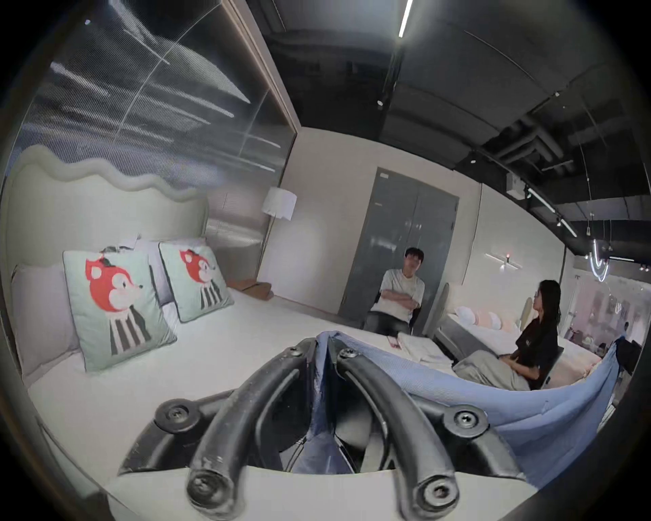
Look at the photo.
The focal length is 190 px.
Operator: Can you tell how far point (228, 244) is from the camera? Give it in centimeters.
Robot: roughly 189.4 centimeters
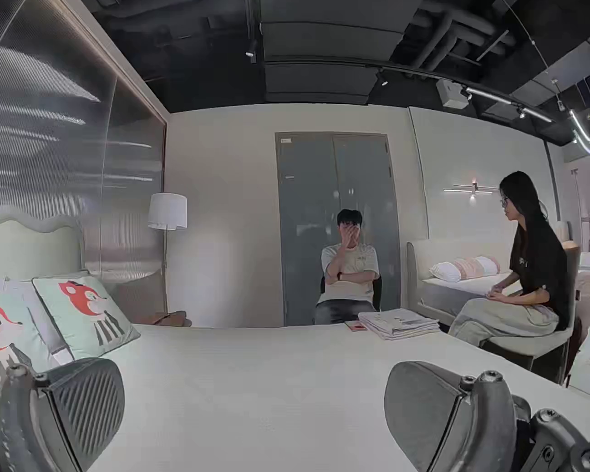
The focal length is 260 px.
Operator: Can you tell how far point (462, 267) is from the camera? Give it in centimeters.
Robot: roughly 247.3 centimeters
